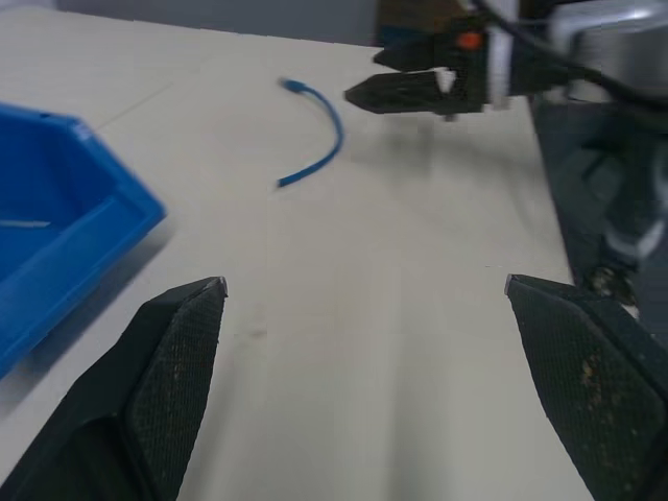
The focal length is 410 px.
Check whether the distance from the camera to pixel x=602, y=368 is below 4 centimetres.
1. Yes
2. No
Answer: 2.
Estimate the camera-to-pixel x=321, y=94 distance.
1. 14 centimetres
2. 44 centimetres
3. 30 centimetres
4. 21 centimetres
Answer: 2.
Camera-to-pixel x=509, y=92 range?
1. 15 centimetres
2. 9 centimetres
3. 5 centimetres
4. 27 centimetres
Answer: 4.
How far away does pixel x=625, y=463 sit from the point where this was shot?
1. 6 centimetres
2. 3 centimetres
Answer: 1.
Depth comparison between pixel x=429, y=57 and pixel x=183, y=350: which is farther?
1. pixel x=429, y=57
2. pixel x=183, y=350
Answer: 1.
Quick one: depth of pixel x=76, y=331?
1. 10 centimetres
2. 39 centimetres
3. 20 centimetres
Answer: 3.
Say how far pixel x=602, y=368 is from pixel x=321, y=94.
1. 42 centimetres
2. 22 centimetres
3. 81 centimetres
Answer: 1.
